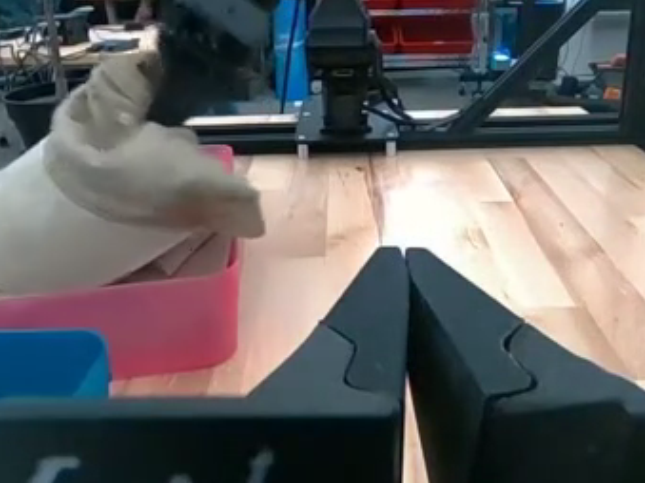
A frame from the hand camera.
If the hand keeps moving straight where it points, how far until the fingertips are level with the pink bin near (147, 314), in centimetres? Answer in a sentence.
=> Ignoring sideways offset, the pink bin near (147, 314) is ahead of the fingertips along the tool axis by 22.2 cm.
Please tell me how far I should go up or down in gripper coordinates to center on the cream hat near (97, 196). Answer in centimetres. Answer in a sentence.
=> The gripper's vertical error to the cream hat near (97, 196), expressed in its own frame, is 8.5 cm down.
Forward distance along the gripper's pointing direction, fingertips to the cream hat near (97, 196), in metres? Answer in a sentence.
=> Along the tool axis, the cream hat near (97, 196) sits beyond the tool tip by 0.249 m.
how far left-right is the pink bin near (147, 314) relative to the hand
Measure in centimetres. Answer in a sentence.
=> In the left-right direction, the pink bin near (147, 314) is displaced from the claw by 13.3 cm left.
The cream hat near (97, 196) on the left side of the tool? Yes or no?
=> Yes.
